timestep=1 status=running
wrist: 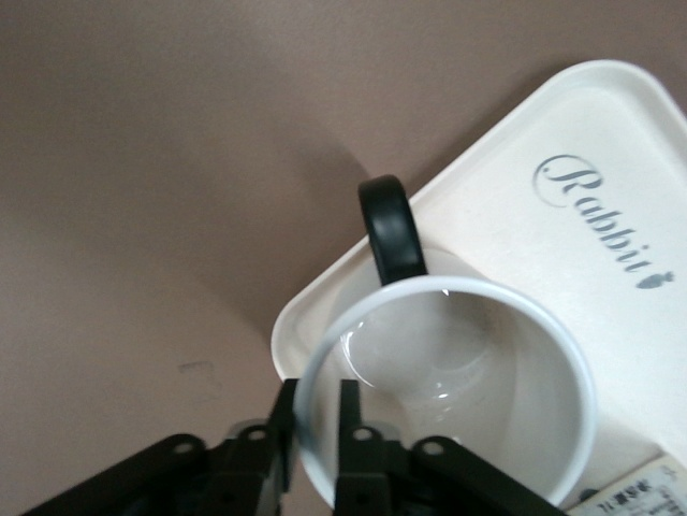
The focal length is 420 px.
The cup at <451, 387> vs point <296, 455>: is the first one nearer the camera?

Nope

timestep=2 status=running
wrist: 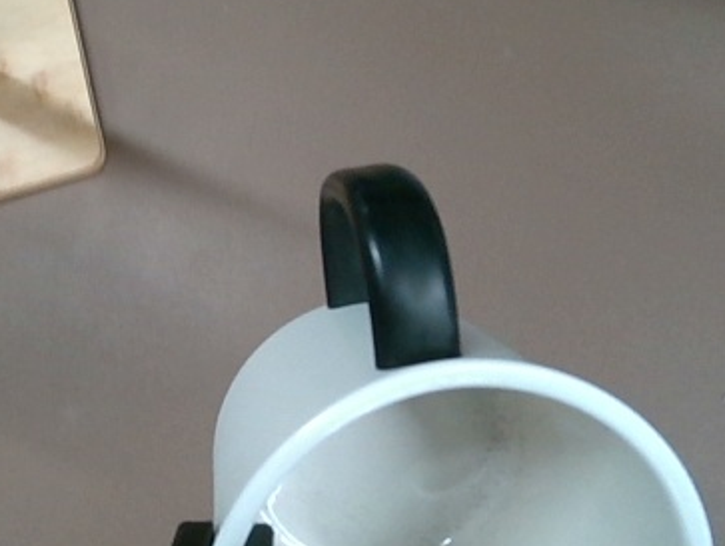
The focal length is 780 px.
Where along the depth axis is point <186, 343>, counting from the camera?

It's about 46.1 centimetres away.

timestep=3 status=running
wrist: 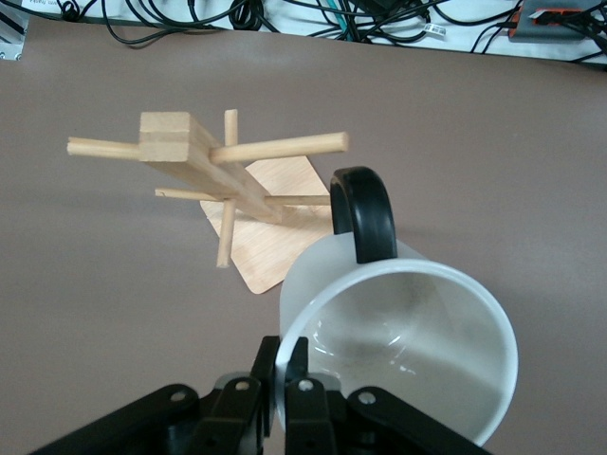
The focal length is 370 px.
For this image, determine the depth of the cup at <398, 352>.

About 20.6 centimetres from the camera.

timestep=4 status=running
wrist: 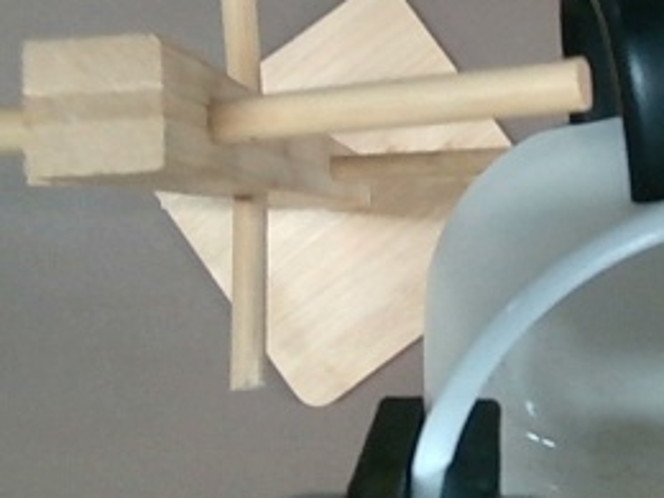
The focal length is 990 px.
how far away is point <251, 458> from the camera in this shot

That's 52.7 centimetres.

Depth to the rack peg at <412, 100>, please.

19.2 centimetres or so.

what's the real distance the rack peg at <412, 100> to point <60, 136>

The distance is about 6.4 centimetres.

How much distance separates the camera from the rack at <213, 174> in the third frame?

Estimated at 21.7 centimetres.

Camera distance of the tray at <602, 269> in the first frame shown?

Around 20.1 centimetres.

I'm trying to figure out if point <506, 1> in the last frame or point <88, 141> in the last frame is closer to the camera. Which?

Point <88, 141> in the last frame.

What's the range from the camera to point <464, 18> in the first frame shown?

18.7 centimetres.

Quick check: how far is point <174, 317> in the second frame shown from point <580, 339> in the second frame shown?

Estimated: 23.9 centimetres.

